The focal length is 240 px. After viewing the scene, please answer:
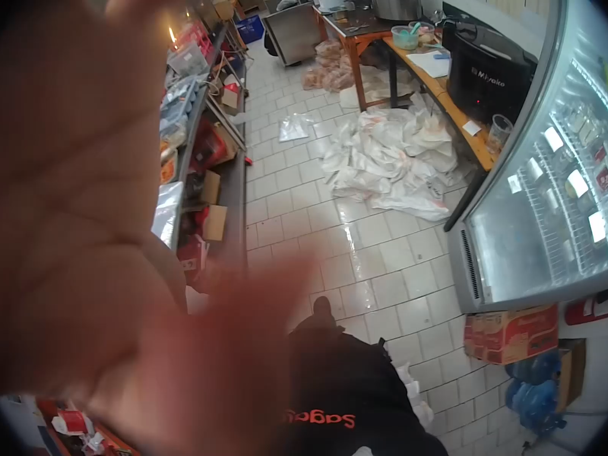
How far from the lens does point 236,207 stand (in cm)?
176.4

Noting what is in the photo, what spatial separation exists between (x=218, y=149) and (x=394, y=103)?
1551 millimetres

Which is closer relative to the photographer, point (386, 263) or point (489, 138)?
point (489, 138)

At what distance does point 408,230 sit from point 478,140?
80.4 centimetres

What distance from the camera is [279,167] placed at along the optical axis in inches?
77.94

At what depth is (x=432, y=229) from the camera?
143.9 centimetres

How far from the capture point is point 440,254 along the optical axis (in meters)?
1.33

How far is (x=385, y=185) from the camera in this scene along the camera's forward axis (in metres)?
1.50

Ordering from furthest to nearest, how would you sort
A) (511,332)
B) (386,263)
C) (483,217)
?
1. (386,263)
2. (483,217)
3. (511,332)

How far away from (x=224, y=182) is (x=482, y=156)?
72.41 inches

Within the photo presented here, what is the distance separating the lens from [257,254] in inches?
72.72

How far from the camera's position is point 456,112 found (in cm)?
79.7

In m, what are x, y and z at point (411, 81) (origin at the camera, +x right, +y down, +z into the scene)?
(1.016, -1.390, 1.727)

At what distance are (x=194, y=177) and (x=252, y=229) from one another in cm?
65.7

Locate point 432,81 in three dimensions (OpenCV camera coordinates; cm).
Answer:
(66.6, -75.9, 90.2)

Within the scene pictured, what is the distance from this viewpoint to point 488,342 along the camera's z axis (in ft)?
2.36

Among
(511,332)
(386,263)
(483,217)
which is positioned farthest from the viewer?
(386,263)

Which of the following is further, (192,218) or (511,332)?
(192,218)

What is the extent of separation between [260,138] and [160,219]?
1.53m

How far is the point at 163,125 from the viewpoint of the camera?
1.12 metres

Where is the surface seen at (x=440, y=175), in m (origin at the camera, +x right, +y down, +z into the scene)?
(0.985, -0.372, 1.456)

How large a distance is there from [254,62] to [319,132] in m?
2.20
